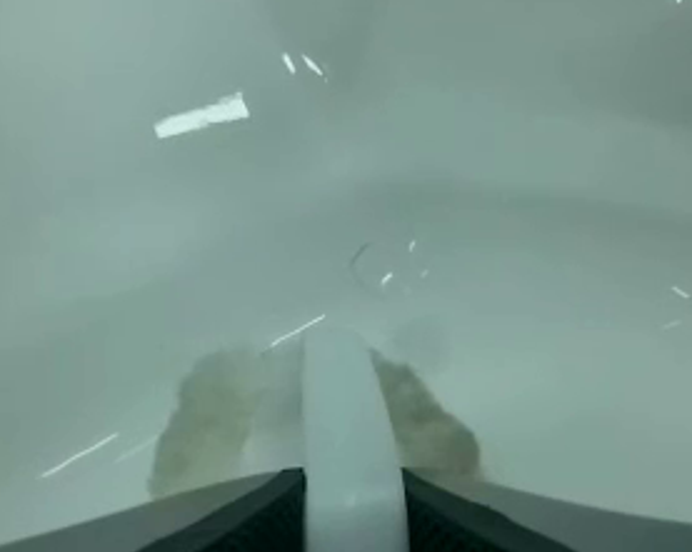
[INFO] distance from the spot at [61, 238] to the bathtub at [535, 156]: 34.5 centimetres
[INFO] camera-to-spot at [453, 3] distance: 24.4 centimetres
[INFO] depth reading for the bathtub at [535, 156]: 25.6 centimetres
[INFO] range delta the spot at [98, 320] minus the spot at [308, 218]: -7.4 centimetres
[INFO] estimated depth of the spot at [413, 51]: 28.0 centimetres
